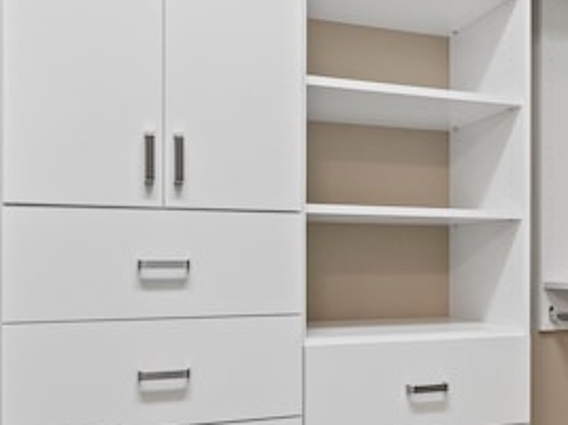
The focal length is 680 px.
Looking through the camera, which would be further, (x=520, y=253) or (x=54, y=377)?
(x=520, y=253)

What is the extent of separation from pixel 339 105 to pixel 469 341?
73 centimetres

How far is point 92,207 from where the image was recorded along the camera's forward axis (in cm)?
154

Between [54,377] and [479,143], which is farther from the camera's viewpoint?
[479,143]

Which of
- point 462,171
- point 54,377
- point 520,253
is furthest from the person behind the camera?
point 462,171

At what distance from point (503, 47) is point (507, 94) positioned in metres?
0.15

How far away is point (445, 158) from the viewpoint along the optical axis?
2.21 metres

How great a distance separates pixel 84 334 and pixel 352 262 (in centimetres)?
88

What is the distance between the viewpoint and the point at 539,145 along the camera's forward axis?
7.36 feet

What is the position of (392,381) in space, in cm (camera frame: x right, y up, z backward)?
(27, -42, -165)

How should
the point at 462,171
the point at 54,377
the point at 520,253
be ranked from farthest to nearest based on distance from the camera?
the point at 462,171
the point at 520,253
the point at 54,377

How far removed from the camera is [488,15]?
2.00 m

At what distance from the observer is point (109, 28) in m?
1.59

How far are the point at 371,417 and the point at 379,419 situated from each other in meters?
0.02

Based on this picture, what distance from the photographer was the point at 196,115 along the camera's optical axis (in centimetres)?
161

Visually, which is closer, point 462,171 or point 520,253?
point 520,253

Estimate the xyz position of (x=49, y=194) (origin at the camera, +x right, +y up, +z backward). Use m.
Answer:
(-0.47, 0.03, -1.53)

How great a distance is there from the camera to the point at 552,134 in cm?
225

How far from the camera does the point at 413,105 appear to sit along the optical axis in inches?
74.0

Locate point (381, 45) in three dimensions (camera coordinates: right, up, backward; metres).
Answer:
(0.32, 0.52, -2.18)

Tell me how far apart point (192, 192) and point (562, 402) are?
1.49 metres

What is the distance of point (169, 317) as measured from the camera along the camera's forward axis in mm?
1555

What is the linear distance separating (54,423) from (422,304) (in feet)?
3.79
